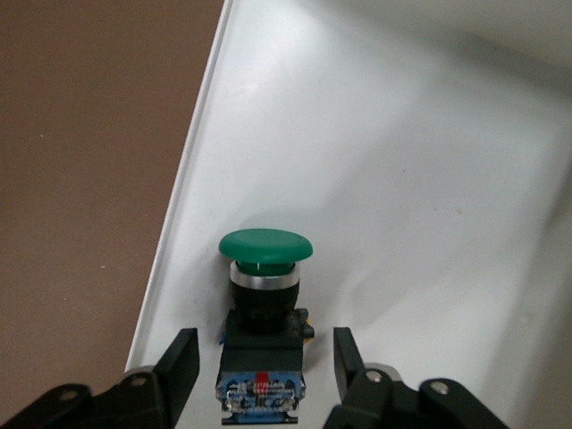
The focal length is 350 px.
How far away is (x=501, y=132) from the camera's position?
16.8 cm

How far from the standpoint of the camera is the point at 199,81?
0.23 metres

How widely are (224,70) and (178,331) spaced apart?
4.73 inches

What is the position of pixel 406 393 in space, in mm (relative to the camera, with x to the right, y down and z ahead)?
(38, 57, 110)

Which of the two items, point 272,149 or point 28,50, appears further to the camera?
point 28,50

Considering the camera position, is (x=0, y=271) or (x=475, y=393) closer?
(x=475, y=393)

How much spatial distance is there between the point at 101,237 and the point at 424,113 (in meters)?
0.22

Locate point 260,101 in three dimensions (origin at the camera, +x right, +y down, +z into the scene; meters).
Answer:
(-0.012, -0.051, 0.153)

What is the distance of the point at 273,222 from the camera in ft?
0.53

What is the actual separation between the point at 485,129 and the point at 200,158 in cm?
13.7

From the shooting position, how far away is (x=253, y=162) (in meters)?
0.16

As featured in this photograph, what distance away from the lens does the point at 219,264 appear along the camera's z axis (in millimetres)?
159

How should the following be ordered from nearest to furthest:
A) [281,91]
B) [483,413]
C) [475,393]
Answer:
[483,413] → [281,91] → [475,393]

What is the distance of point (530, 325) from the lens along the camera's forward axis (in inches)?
7.15

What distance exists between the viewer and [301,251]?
5.36 inches

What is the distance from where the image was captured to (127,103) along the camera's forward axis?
0.742 feet

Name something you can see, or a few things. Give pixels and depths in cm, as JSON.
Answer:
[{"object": "drawer floor", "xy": [402, 178], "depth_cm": 16.6}, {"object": "green-capped button", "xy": [265, 247], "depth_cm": 13.3}]

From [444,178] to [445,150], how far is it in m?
0.01
